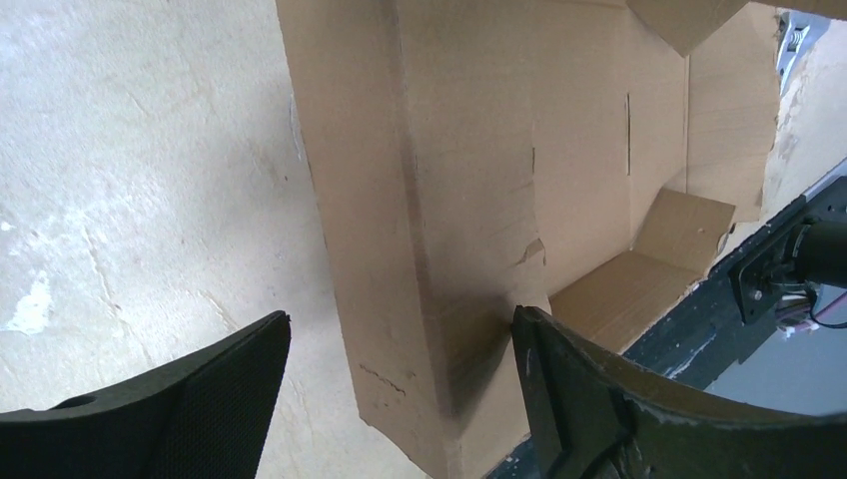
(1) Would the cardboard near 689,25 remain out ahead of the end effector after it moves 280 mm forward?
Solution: No
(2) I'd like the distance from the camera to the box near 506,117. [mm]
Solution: 130
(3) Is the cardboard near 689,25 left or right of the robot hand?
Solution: right
